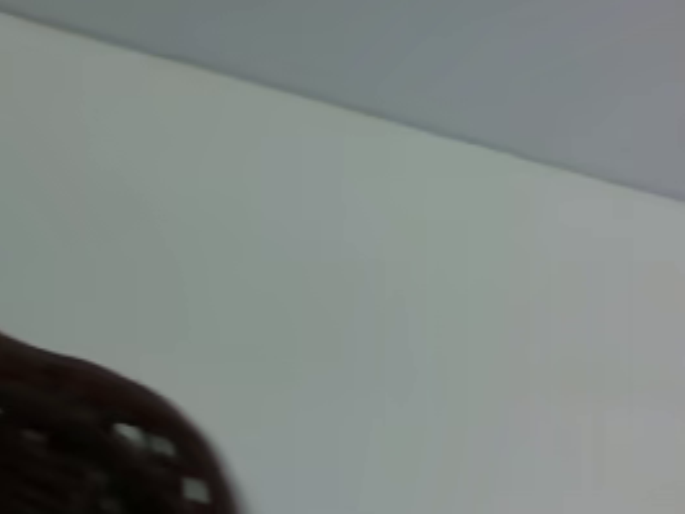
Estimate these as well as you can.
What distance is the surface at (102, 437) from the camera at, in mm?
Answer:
320 millimeters
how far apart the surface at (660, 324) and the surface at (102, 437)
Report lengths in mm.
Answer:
207 millimeters
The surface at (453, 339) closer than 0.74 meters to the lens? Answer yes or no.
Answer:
Yes
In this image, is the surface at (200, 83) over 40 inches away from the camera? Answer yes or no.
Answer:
No
